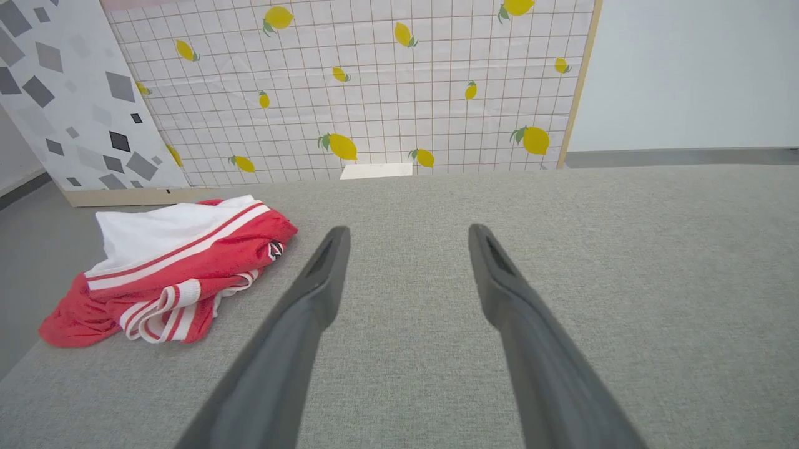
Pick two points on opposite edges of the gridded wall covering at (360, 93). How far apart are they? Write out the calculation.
Real span ≈ 123.9 cm
Endpoints: (142, 93), (574, 93)
Apparent span = 574 − 142 = 432 px
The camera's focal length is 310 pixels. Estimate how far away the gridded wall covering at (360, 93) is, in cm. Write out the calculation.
Distance from the camera = focal length × real span ÷ apparent span = 310 × 123.9 ÷ 432 = 88.9 cm
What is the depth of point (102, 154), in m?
0.997
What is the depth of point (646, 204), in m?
0.345
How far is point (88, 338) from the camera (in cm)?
25.0
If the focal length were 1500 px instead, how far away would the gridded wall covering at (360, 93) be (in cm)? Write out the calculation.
Distance from the camera = focal length × real span ÷ apparent span = 1500 × 123.9 ÷ 432 = 430.2 cm
